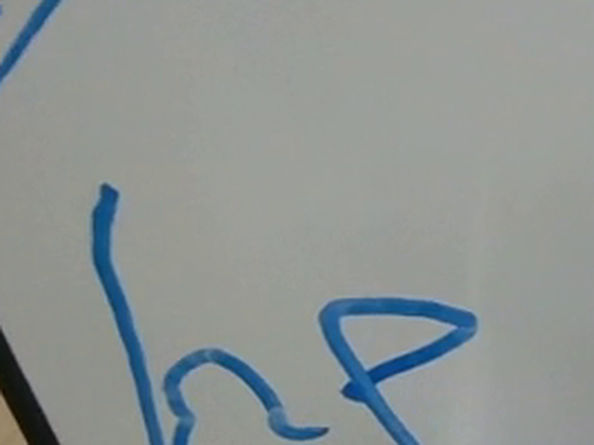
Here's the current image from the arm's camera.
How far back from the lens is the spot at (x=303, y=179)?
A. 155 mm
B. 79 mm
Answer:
A. 155 mm
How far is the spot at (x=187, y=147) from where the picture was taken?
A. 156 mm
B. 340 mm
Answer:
A. 156 mm
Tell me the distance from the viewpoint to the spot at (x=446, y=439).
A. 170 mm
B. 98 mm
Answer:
A. 170 mm
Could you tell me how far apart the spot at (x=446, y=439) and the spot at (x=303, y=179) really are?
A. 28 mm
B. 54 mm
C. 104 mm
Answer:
B. 54 mm
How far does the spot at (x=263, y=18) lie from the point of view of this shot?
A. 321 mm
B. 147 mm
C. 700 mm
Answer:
B. 147 mm
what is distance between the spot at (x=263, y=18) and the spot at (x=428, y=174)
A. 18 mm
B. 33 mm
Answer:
B. 33 mm
